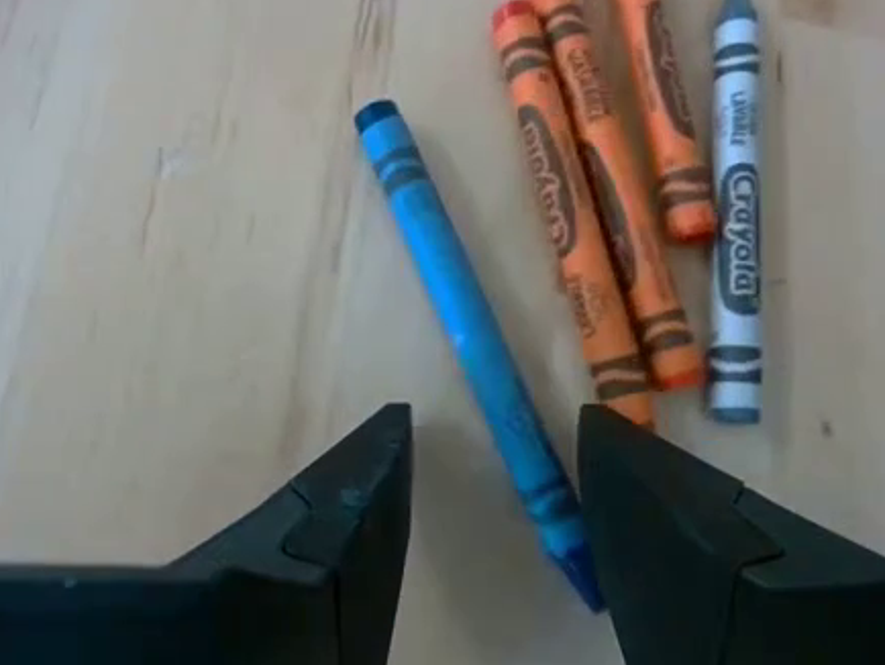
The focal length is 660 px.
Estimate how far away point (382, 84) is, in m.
0.123
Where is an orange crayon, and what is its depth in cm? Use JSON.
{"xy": [610, 349], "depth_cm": 11.1}
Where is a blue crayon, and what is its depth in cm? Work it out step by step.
Pixel: (443, 264)
Endpoints: (371, 105), (599, 611)
Apparent size = sqrt((599 - 371)^2 + (611 - 105)^2) = 555 px
Physical size: about 9.3 cm
Distance from the camera = focal length * physical size / apparent size = 660 * 9.3 / 555 = 11.1 cm
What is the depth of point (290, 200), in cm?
11.6
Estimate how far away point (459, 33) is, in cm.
12.7
